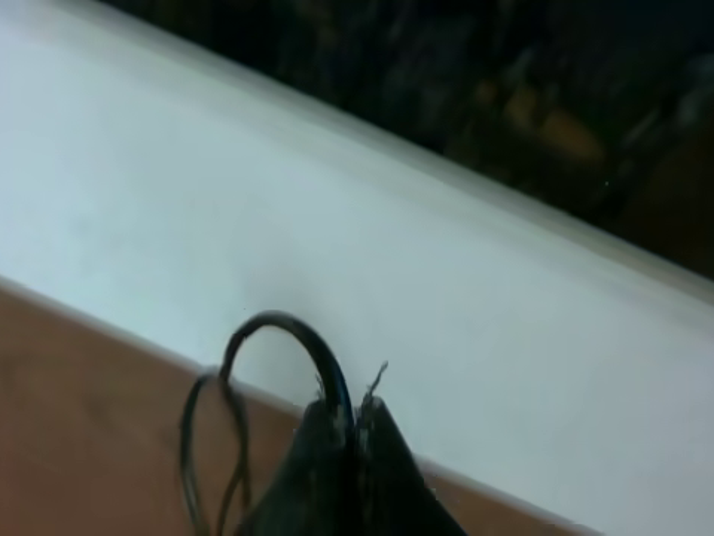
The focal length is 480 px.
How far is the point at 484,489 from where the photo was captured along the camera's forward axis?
678 mm

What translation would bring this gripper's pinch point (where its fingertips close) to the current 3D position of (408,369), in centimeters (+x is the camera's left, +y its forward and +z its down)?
(-6.5, 48.7, 8.8)

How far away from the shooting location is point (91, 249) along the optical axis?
556 millimetres

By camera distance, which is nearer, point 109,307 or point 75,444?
point 75,444

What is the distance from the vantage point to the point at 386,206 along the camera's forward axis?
0.464 meters

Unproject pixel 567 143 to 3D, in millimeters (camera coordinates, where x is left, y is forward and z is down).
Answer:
(-229, 534, -136)

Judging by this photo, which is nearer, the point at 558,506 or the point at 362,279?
the point at 362,279

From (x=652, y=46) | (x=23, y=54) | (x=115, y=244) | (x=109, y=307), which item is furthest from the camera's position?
(x=109, y=307)

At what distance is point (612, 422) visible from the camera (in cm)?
57.6

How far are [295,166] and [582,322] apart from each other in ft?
1.088

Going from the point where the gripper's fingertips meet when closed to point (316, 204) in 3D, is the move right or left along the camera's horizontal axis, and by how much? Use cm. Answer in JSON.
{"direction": "left", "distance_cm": 3.6}

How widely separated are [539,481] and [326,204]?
48.0 centimetres

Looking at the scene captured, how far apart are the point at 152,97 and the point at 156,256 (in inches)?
7.26

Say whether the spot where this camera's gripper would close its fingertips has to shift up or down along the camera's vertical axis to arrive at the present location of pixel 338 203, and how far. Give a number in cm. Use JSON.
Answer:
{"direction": "up", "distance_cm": 9.7}

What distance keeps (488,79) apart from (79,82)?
0.413 m

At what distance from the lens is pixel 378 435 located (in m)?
0.075

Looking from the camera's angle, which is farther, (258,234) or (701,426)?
(701,426)

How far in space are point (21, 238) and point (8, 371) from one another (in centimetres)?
15.8

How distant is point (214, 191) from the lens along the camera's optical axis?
0.484m

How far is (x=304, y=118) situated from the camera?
43.9cm

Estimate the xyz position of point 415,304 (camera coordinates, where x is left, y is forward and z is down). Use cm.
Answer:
(-6.3, 52.6, 3.9)

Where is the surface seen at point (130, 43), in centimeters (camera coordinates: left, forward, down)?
(20.4, 42.2, -20.2)

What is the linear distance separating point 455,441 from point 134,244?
47.0 cm

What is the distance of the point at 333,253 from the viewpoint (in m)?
0.505

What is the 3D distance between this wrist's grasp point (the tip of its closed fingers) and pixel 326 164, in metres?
0.379

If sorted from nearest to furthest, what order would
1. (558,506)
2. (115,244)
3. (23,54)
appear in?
(23,54), (115,244), (558,506)

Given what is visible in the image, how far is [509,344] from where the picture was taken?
536 millimetres
